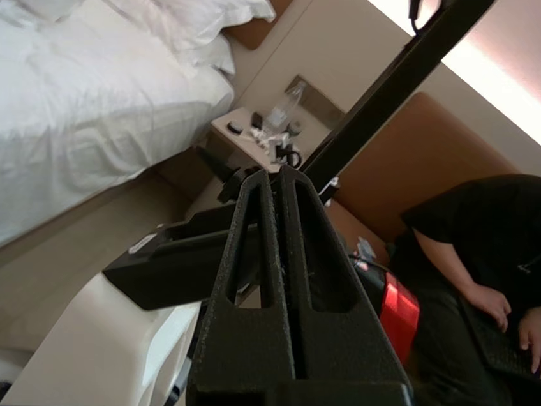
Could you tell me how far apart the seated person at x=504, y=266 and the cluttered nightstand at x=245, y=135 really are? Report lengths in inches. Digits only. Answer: 35.8
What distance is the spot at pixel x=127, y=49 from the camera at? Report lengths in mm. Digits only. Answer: 1055
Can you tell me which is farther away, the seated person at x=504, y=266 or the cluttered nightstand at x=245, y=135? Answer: cluttered nightstand
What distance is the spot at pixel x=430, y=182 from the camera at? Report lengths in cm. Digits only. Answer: 159.7
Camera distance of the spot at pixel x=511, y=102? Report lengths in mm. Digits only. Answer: 1540
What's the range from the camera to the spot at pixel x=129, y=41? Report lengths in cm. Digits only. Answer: 110.5
